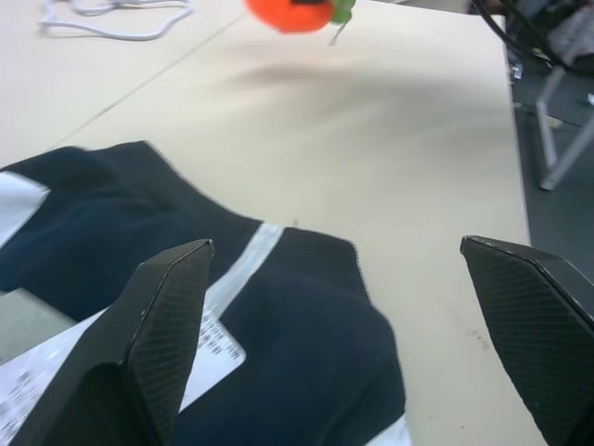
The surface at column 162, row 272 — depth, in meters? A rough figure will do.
The surface at column 162, row 272 sits about 0.07 m away.

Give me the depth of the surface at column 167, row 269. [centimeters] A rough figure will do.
That's 7 cm.

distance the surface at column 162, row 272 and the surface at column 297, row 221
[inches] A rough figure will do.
Somewhere around 8 in.

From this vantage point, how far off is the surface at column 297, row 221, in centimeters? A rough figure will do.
It's 26 cm away.

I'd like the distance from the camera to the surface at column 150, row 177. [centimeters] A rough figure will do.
That's 26 cm.

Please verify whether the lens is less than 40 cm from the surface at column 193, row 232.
Yes

